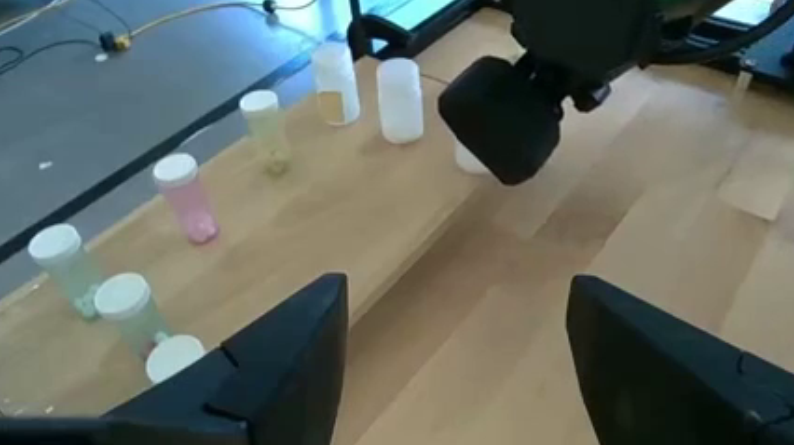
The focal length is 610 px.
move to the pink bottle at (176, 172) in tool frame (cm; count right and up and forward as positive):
[-15.4, -5.4, 26.8]
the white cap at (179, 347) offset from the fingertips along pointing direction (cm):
14.6
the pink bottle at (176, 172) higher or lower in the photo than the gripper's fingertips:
higher
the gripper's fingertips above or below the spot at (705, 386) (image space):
above
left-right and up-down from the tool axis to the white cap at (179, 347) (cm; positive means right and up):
[-11.5, -10.3]
